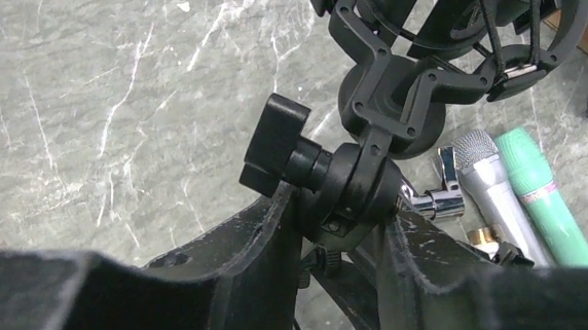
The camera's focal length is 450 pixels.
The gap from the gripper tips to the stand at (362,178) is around 0.028 m.
